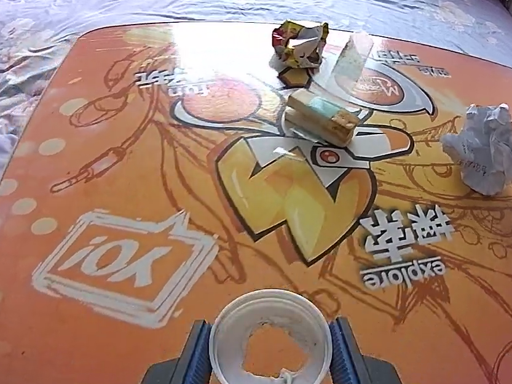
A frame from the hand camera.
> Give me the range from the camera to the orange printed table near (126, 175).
About 215mm from the camera.
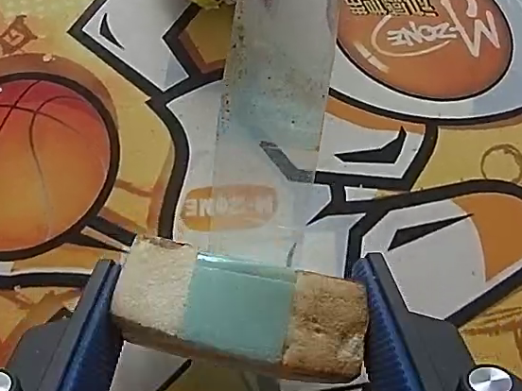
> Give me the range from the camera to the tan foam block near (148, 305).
About 102mm from the camera.
